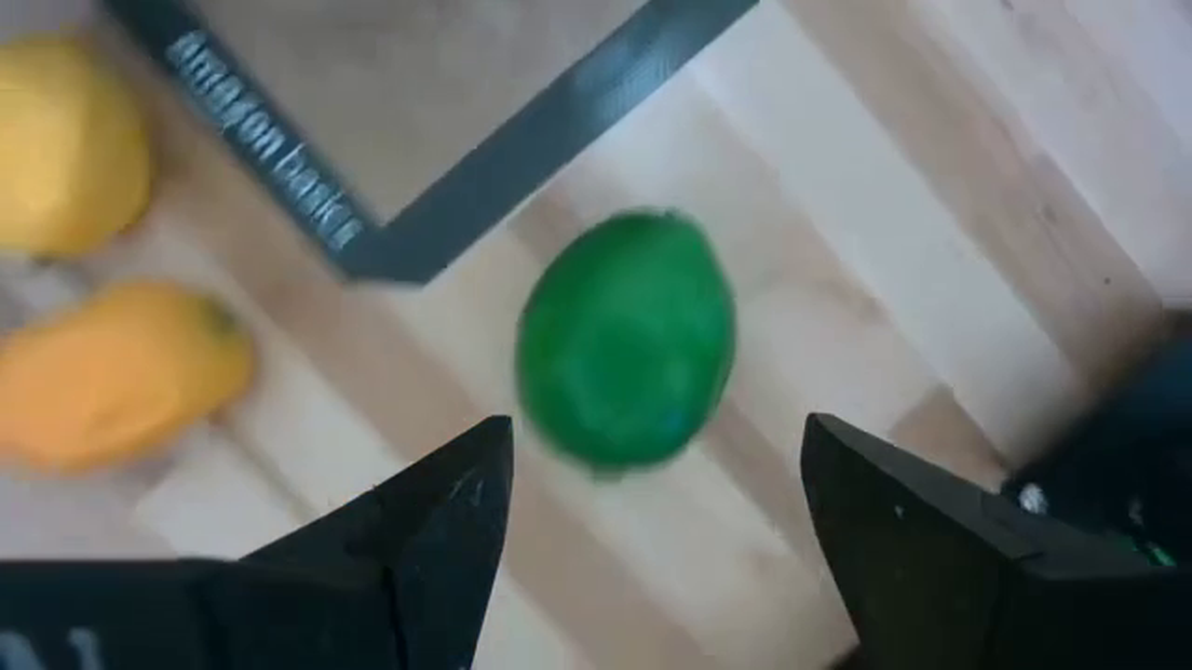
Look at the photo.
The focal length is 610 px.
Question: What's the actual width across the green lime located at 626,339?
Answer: I'd put it at 0.069 m.

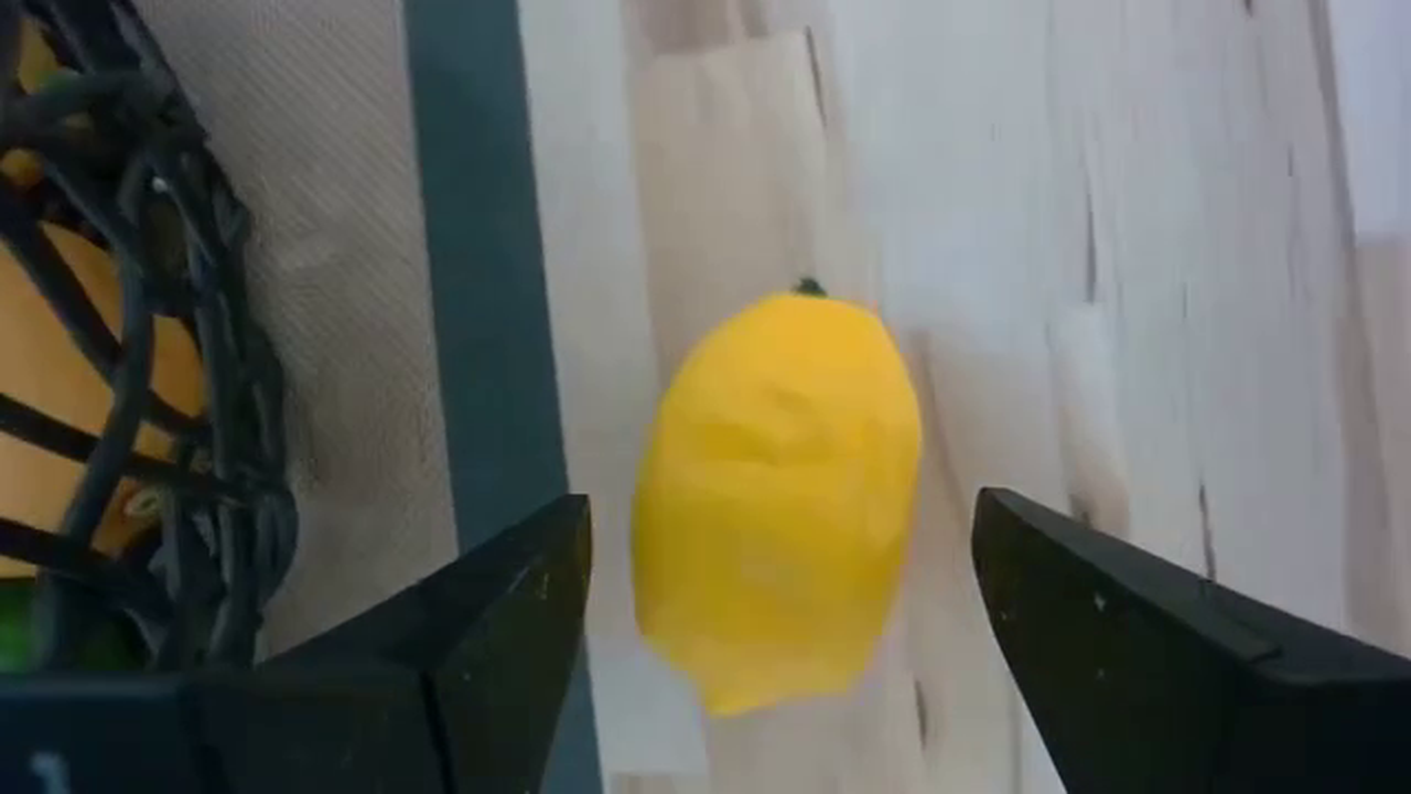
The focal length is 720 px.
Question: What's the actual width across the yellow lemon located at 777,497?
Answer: I'd put it at 0.042 m.

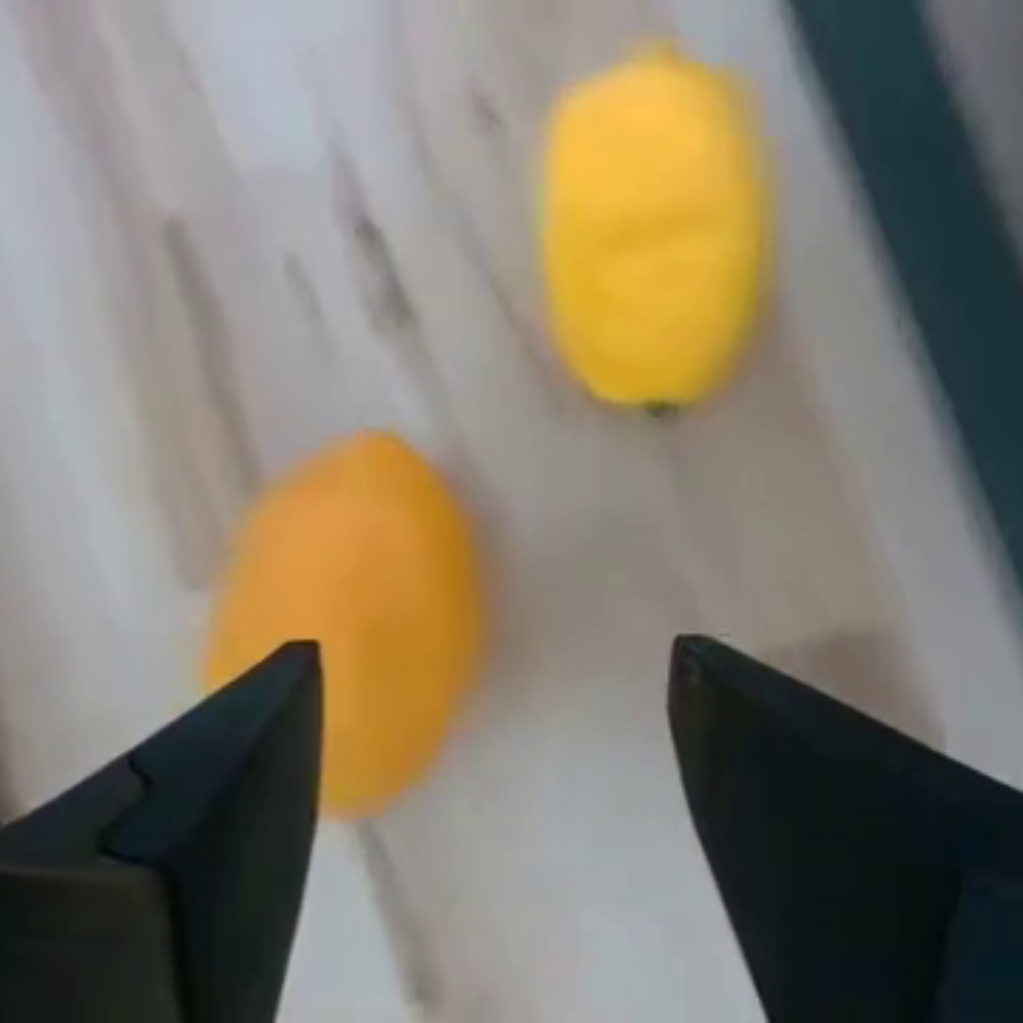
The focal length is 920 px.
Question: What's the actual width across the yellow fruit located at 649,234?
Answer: I'd put it at 0.042 m.

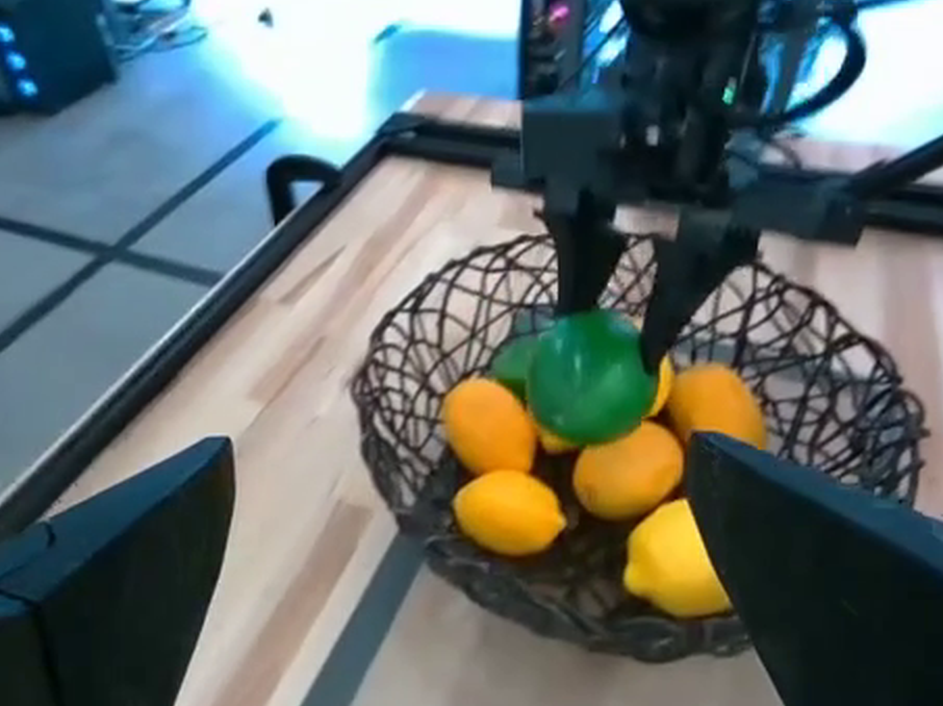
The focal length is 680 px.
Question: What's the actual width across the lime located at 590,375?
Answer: I'd put it at 0.062 m.

